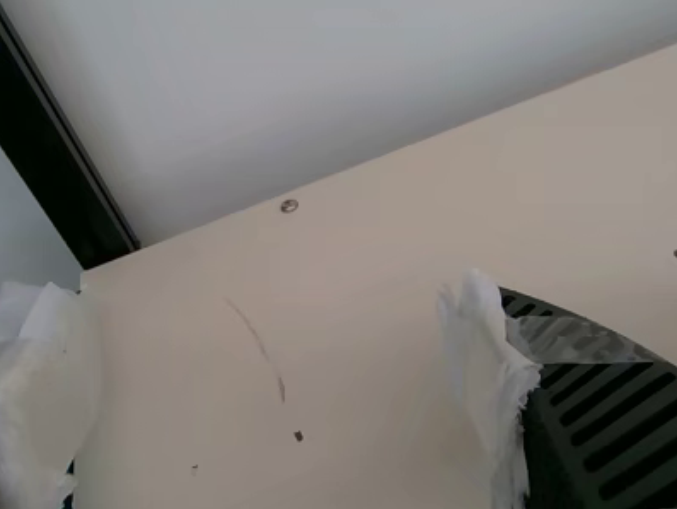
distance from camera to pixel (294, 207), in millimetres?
482
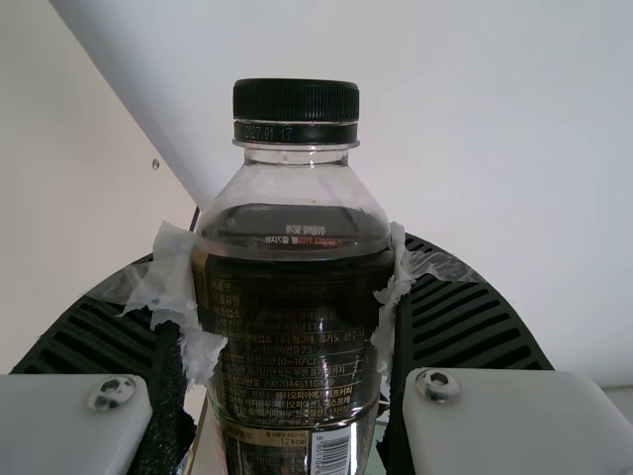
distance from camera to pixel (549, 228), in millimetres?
624
